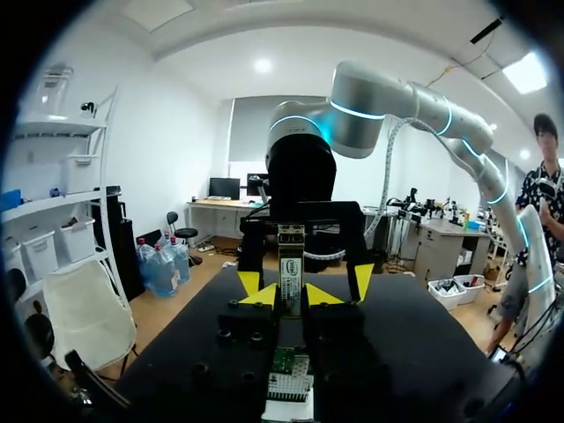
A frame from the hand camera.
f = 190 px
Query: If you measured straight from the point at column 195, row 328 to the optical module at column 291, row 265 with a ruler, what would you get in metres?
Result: 0.34 m
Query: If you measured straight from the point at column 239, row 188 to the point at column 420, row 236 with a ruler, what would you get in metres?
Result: 2.76 m
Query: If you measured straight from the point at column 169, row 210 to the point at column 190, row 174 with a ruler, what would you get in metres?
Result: 0.69 m
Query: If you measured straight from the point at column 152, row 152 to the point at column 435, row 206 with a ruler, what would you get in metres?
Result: 3.38 m
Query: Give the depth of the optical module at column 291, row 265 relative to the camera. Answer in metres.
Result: 0.10 m
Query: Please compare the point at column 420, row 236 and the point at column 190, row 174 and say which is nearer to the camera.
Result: the point at column 420, row 236
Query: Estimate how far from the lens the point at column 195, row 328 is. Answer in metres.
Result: 0.29 m
